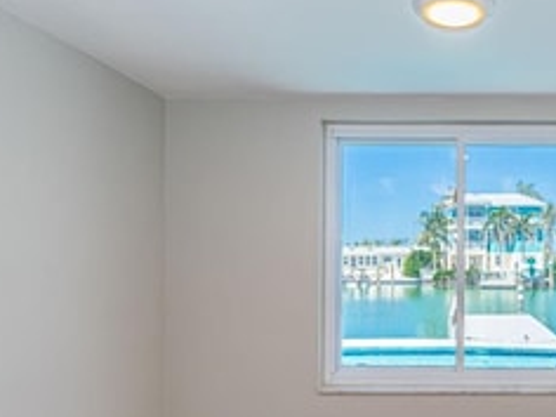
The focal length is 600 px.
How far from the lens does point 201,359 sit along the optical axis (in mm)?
3095

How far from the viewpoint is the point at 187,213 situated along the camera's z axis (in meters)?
3.17

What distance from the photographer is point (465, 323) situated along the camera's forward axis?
2.90 metres

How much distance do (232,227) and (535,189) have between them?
5.03 feet

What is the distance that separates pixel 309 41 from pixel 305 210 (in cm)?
100

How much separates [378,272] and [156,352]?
3.64ft

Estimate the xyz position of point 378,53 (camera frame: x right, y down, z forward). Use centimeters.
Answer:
(39, -59, 225)

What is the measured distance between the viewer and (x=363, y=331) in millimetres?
3050

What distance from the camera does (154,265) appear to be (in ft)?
10.1

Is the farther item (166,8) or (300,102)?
(300,102)

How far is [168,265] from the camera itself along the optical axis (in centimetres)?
318

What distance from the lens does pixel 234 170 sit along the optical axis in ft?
10.2

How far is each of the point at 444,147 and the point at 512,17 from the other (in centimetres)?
125

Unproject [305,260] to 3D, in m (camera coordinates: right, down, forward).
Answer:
(0.16, 0.26, 2.99)

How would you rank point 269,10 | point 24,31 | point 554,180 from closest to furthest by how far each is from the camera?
point 269,10
point 24,31
point 554,180

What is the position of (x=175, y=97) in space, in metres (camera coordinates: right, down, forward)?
(-0.44, -0.53, 3.21)

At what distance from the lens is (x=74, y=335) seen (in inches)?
100

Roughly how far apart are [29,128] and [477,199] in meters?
1.90

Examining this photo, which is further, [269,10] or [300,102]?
[300,102]

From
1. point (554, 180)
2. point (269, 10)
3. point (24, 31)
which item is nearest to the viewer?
point (269, 10)

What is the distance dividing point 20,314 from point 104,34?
3.27 feet

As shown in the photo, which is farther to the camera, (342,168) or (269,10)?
(342,168)

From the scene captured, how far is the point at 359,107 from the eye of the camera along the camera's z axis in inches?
116
